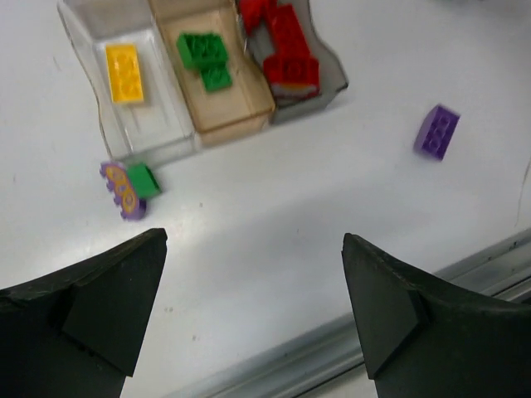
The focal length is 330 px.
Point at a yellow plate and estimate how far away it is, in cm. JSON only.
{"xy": [122, 57], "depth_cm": 33.9}
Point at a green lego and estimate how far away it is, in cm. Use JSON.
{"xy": [141, 177], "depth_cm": 32.4}
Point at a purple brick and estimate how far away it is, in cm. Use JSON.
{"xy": [440, 124], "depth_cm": 38.7}
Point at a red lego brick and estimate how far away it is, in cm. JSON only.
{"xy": [286, 33], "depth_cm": 36.8}
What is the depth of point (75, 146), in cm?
34.8
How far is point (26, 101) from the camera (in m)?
0.345
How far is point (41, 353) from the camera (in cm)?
6.8
